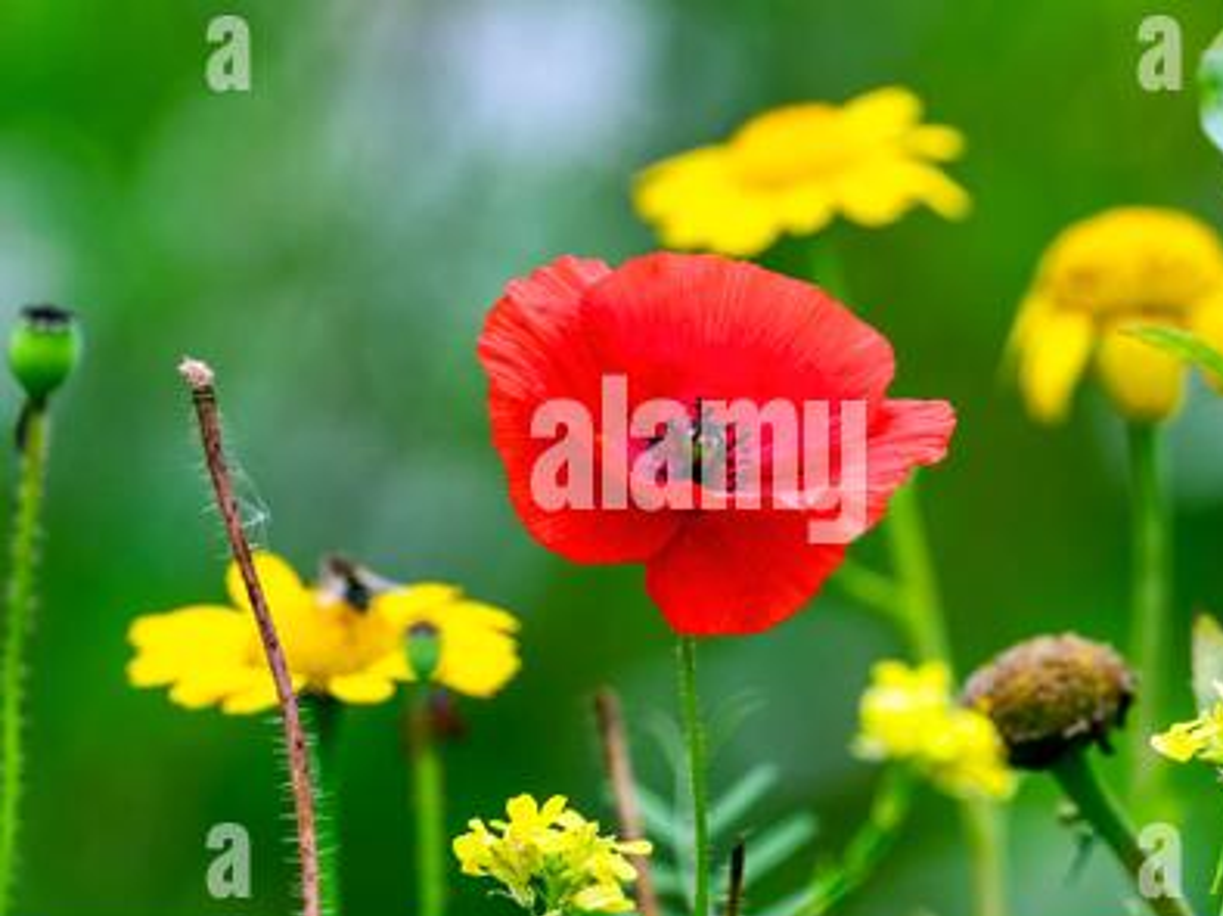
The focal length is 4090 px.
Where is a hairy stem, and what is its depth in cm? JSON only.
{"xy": [268, 634], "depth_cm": 47.0}
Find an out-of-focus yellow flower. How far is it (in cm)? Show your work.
Position in the image: (321, 641)
Endpoints: (135, 647), (516, 628)
Span in the image = √((516 - 135)² + (647 - 628)²) = 381 px
Physical span ≈ 5.3 cm
Depth = focal length · physical span / span in the image = 4090 · 5.3 / 381 = 56.9 cm
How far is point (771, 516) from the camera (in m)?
0.50
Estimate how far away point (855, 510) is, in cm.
48.8
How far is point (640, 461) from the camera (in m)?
0.51
